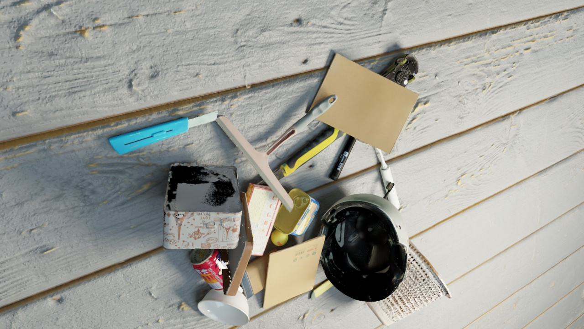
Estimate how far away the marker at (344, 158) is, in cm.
102.2
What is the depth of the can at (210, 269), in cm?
89.1
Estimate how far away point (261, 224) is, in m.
0.885
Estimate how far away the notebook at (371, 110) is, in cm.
93.8
